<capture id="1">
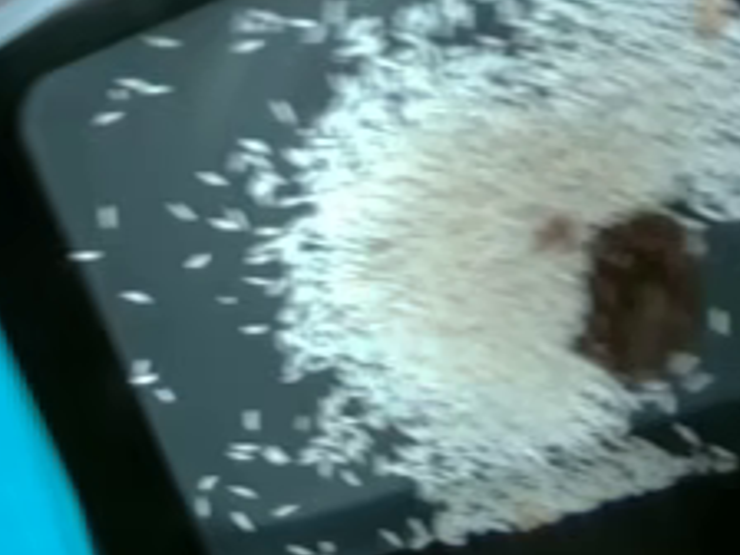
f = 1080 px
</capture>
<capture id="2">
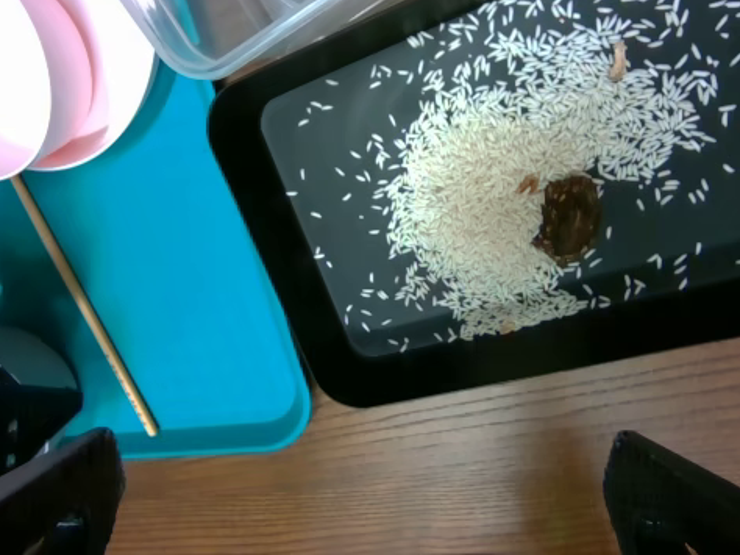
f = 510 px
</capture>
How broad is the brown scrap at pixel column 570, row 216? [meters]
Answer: around 0.03 m
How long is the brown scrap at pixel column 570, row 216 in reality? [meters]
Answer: around 0.04 m
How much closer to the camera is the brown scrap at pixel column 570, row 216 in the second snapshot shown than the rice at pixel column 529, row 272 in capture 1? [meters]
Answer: 0.04 m
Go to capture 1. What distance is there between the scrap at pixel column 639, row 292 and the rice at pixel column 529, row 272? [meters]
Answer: around 0.03 m
